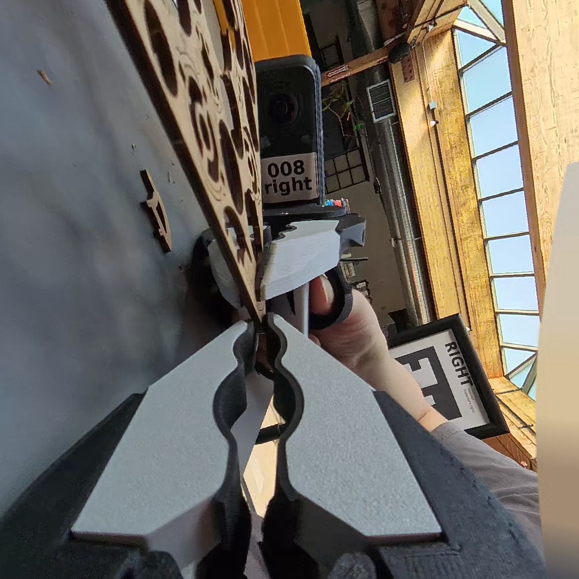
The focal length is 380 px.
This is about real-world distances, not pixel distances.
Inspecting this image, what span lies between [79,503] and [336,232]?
153 millimetres

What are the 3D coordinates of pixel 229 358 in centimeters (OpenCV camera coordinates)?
(-1.7, 2.0, 10.5)

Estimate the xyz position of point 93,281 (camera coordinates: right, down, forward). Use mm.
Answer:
(-60, -1, 114)

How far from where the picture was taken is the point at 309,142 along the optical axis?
0.262m

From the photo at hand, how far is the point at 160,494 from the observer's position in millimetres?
64

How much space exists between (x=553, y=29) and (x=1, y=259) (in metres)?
5.166

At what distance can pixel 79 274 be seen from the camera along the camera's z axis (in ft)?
0.356

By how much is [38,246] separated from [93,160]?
0.171ft

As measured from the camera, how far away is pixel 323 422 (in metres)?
0.083

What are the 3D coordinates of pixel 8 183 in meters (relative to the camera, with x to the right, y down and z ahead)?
(-0.068, -0.025, 0.094)

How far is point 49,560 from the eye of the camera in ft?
0.169

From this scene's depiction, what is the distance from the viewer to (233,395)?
9.7 centimetres

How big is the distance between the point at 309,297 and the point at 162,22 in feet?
0.405

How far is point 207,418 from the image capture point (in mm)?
83

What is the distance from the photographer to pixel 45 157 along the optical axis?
0.112 m

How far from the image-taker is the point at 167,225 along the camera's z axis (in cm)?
17.7
